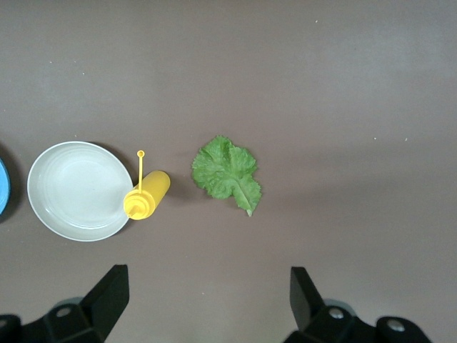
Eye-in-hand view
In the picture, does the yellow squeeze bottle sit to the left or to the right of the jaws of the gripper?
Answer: left
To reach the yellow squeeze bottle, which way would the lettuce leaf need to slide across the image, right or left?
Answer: left
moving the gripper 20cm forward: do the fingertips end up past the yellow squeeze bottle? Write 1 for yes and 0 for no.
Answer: 0
